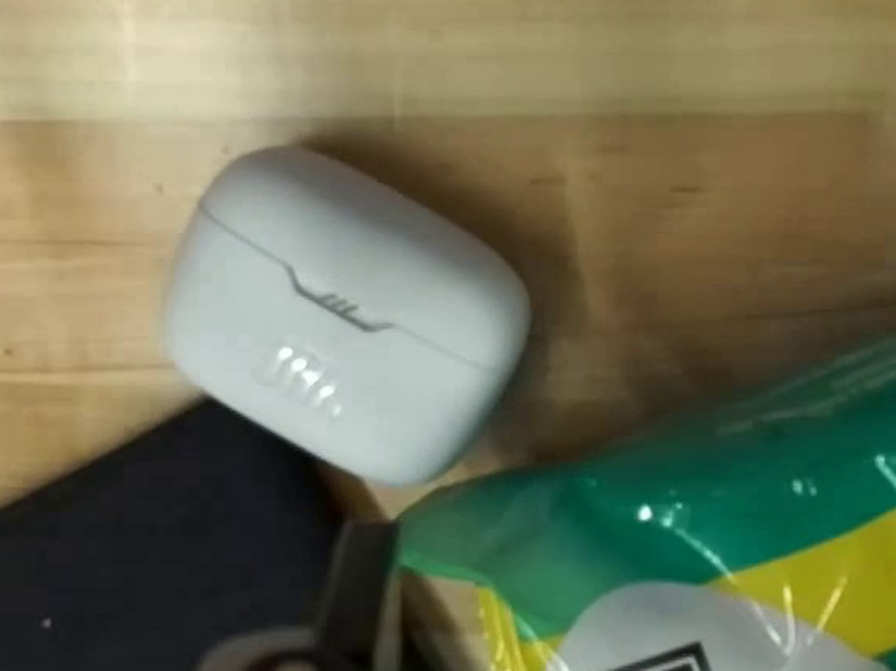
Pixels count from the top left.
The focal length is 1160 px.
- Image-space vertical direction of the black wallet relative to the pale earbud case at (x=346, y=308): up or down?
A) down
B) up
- A) down
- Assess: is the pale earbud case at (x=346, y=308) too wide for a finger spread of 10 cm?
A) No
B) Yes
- A) No
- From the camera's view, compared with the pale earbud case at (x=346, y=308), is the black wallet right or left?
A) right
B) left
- B) left
